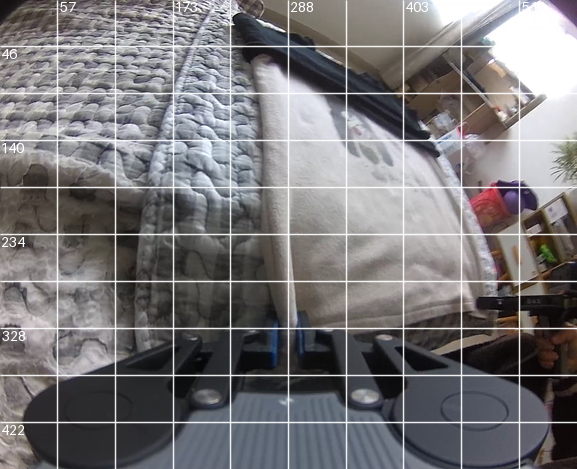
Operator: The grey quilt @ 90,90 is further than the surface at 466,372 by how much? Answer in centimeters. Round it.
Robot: 9 centimeters
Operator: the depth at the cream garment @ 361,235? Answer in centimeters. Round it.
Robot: 21 centimeters
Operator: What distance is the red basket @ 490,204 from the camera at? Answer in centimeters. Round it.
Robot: 146 centimeters
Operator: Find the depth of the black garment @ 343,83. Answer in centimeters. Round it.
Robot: 34 centimeters
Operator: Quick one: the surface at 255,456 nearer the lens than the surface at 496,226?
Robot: Yes
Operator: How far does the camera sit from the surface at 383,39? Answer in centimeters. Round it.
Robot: 179 centimeters
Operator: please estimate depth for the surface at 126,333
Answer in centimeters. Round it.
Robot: 13 centimeters
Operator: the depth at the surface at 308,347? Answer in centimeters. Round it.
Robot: 10 centimeters
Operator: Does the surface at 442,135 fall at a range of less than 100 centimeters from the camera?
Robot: No
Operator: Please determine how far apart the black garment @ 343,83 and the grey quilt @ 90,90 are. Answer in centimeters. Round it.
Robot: 34 centimeters
